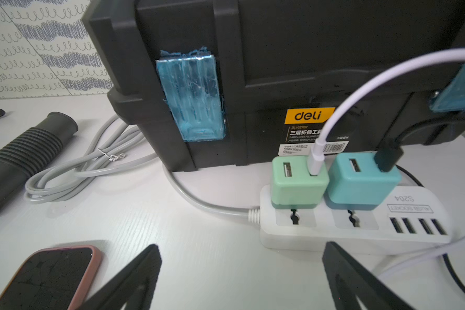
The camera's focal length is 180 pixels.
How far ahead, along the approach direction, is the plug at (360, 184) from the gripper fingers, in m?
Along the gripper's pointing direction, the plug at (360, 184) lies ahead of the fingertips by 0.043 meters.
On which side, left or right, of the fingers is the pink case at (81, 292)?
Relative to the gripper, the pink case at (81, 292) is on the left.
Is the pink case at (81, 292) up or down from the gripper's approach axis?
In the gripper's own frame, pointing straight at the pink case at (81, 292) requires the gripper to move down.
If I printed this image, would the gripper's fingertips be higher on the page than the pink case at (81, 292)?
Yes.
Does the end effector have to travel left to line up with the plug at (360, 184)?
No
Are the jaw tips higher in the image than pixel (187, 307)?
Yes.
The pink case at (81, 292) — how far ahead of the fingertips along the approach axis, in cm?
Only counting the approach direction, the pink case at (81, 292) is forward of the fingertip plane by 2.6 centimeters.
